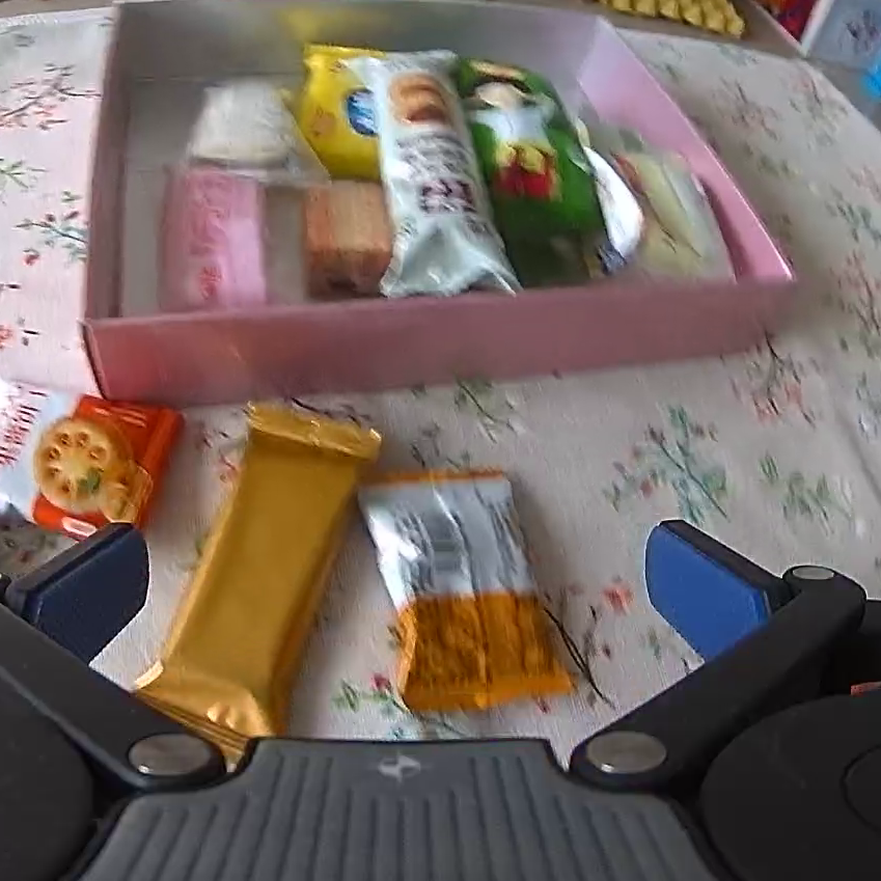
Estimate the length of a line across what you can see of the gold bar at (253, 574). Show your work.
Physical size: about 2.9 cm
Edges: (199, 552), (321, 602)
Apparent size = sqrt((321 - 199)^2 + (602 - 552)^2) = 132 px
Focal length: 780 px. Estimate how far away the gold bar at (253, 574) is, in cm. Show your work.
Depth = focal length * physical size / apparent size = 780 * 2.9 / 132 = 17.1 cm
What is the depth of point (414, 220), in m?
0.199
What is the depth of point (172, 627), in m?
0.156
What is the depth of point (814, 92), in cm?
37.6
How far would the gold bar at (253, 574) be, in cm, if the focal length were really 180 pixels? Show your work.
Depth = focal length * physical size / apparent size = 180 * 2.9 / 132 = 4.0 cm
